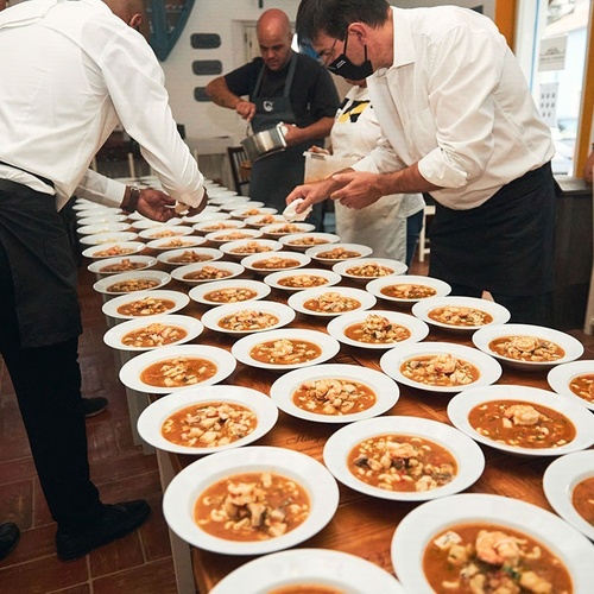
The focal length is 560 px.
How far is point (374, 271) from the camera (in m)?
2.38
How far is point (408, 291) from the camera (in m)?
2.14
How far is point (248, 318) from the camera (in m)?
1.90
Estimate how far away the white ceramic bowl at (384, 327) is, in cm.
175.7
